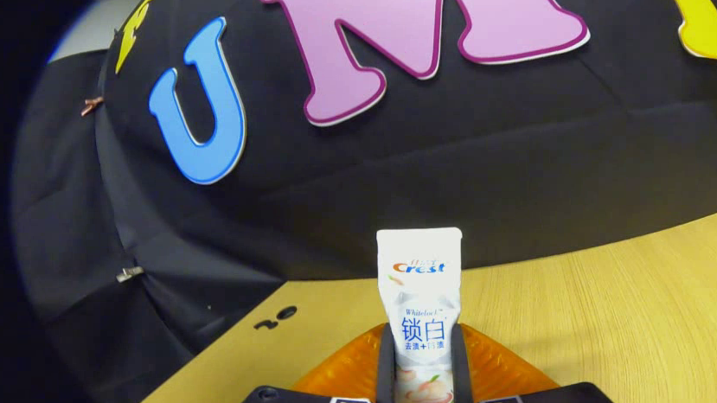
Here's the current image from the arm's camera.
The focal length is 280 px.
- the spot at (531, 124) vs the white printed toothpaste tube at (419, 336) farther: The spot at (531, 124).
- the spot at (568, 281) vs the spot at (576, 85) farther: The spot at (568, 281).
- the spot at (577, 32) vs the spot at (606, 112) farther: The spot at (606, 112).
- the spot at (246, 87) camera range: 37 cm.
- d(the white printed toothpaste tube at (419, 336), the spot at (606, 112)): 32 cm.
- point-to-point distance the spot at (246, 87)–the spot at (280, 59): 8 cm.
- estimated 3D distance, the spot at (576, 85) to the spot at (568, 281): 28 cm.
